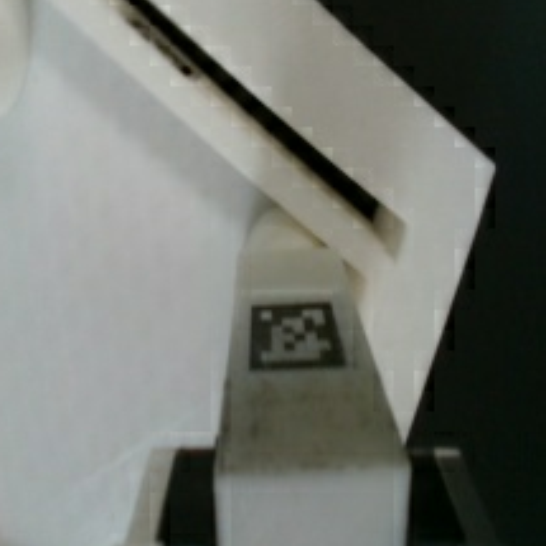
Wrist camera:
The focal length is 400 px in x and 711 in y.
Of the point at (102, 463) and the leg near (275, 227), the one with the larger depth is the point at (102, 463).
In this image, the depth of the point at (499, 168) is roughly 15 cm.
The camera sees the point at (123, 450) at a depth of 16 cm.
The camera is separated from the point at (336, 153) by 12 cm.
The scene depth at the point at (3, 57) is 13 cm.
